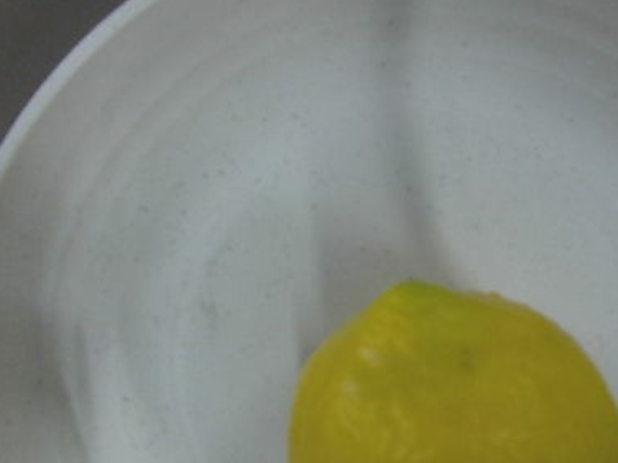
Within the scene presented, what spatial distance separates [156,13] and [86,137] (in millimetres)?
30

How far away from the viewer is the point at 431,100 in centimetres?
16.2

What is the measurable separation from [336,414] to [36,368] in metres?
0.077

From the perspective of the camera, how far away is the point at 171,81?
0.155m

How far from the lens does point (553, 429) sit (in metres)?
0.117

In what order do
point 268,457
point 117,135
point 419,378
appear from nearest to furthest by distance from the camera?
1. point 419,378
2. point 117,135
3. point 268,457

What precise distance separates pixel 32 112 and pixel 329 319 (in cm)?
7.6

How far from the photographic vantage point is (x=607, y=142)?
0.161 metres

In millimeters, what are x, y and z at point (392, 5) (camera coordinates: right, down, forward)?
(17, -46, 153)

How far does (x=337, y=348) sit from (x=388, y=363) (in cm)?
1.4

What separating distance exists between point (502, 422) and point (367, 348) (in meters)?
0.024

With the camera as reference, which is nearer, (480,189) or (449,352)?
(449,352)

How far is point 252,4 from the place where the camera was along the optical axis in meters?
0.147

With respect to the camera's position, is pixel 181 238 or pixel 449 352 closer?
pixel 449 352

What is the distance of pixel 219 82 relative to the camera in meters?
0.159

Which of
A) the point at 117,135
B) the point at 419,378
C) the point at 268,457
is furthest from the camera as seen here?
the point at 268,457

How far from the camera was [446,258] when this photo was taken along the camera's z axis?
0.556 ft

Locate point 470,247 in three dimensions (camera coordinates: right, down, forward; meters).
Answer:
(0.036, 0.003, 0.169)

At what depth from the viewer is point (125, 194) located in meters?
0.165

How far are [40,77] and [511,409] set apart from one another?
0.396 feet

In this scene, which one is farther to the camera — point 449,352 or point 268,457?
point 268,457

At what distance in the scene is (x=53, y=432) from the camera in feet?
0.570

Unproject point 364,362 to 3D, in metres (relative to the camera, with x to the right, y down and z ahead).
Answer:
(0.009, 0.021, 0.124)
